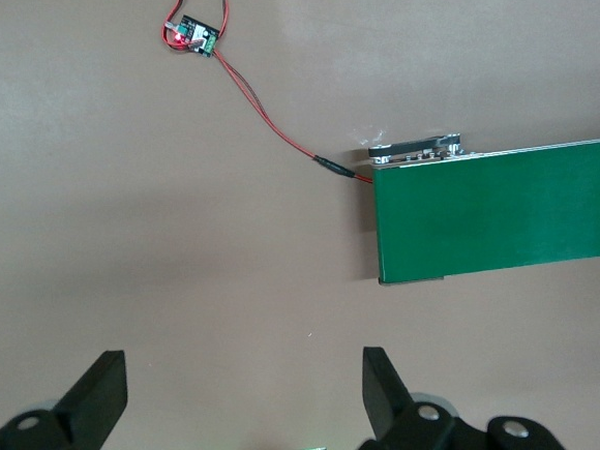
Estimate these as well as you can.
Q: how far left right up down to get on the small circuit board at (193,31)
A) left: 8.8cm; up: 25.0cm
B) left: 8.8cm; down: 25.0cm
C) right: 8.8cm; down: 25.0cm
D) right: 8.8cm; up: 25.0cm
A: A
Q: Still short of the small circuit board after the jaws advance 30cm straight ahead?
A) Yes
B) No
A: A
